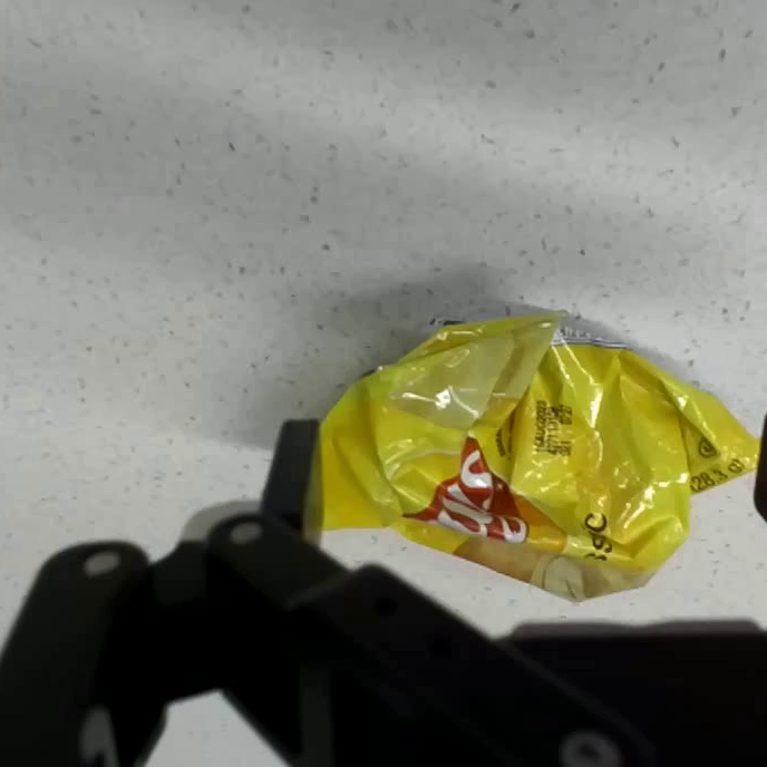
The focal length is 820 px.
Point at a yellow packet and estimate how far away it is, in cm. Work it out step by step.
Pixel: (547, 466)
Endpoints: (343, 397), (700, 492)
Size in pixels = √((700 − 343)² + (492 − 397)²) = 369 px
True size ≈ 12.5 cm
Distance = focal length × true size ÷ size in pixels = 820 × 12.5 ÷ 369 = 27.8 cm
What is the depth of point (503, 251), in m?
0.258
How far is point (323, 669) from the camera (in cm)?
9.4
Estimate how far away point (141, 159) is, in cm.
25.0
